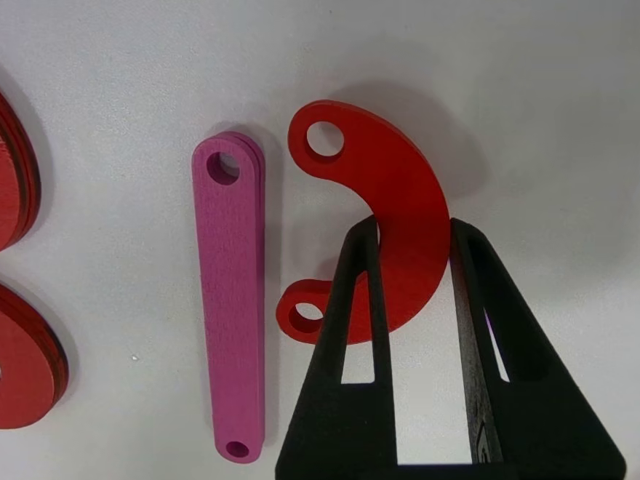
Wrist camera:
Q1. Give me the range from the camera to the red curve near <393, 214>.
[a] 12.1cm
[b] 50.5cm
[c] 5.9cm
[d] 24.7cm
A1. [a]

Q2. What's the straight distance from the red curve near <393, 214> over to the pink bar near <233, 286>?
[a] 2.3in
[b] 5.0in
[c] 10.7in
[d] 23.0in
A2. [a]

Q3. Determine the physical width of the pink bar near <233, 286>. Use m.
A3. 0.019m

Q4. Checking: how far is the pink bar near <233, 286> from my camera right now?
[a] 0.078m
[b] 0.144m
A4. [b]

